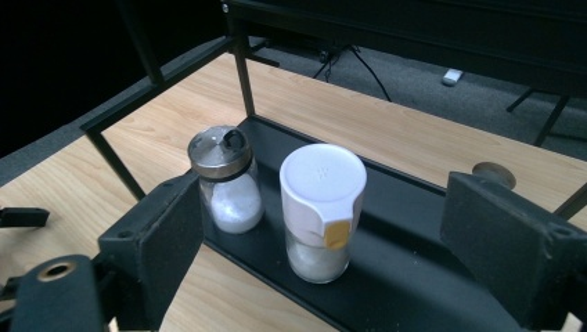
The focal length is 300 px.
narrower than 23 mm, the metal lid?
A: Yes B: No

B: No

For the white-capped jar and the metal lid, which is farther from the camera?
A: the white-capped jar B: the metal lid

B: the metal lid

